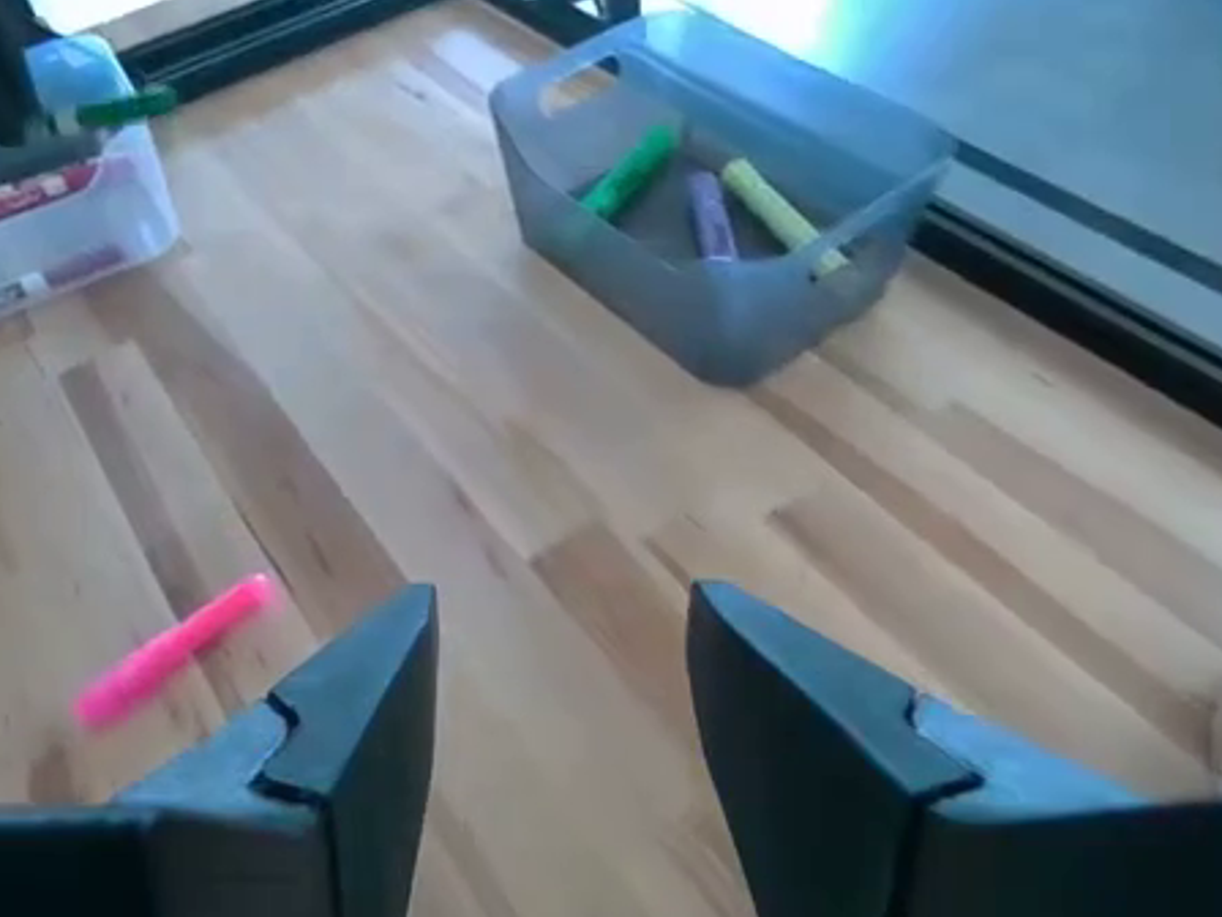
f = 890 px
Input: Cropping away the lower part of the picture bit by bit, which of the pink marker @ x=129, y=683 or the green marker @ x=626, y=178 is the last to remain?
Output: the green marker
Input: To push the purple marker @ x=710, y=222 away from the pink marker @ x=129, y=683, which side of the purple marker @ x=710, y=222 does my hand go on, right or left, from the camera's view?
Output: left
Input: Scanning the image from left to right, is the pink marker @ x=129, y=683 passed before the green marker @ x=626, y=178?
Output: yes
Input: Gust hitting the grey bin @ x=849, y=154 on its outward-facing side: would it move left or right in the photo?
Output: left
